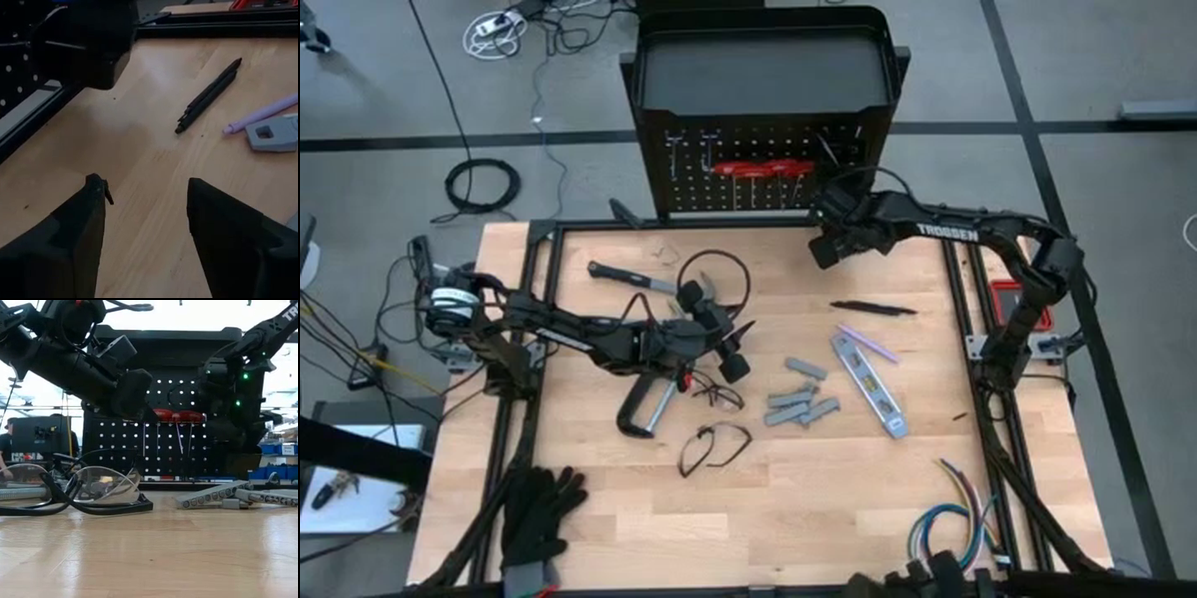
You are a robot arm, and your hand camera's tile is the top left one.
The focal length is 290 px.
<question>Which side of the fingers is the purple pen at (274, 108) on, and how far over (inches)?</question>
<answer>About 6.4 inches to the right.</answer>
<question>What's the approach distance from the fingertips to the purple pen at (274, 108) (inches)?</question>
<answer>About 8.4 inches along the axis.</answer>
